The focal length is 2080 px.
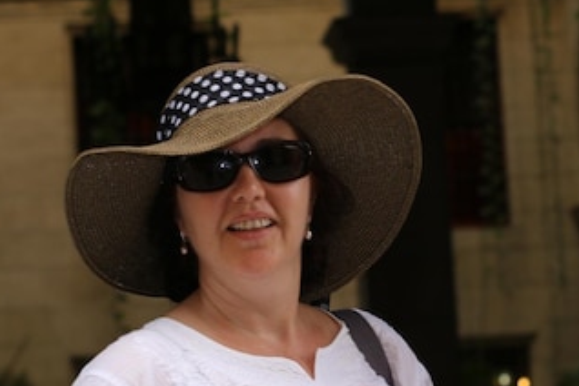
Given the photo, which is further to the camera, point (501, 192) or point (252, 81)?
point (501, 192)

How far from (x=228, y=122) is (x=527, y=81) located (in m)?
21.1

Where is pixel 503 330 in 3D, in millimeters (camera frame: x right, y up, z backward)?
(2391, -1537, -23220)

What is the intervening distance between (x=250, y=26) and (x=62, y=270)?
355cm

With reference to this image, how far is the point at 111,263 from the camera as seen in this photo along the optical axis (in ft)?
11.4

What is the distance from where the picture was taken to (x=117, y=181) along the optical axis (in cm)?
336

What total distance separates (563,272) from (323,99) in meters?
18.7

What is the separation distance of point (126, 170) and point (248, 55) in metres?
20.4

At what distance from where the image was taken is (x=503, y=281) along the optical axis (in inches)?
915

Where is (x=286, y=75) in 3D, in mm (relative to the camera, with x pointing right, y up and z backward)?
(-32, 1371, -24327)

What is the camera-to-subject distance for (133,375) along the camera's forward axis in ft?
9.91

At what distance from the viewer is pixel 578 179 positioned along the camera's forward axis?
23063 mm

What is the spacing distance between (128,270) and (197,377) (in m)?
0.45

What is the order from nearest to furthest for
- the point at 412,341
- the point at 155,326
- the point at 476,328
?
the point at 155,326 < the point at 412,341 < the point at 476,328

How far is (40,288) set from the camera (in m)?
23.5

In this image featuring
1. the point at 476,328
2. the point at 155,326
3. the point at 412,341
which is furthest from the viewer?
the point at 476,328

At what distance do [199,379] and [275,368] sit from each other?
0.15m

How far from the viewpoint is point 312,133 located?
346 centimetres

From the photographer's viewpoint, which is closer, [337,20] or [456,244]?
[337,20]

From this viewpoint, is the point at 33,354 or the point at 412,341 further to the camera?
the point at 33,354

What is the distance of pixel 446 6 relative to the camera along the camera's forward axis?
24.0 meters

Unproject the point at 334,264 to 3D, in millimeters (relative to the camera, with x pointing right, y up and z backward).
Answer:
(77, -125, -3612)

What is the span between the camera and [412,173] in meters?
3.57
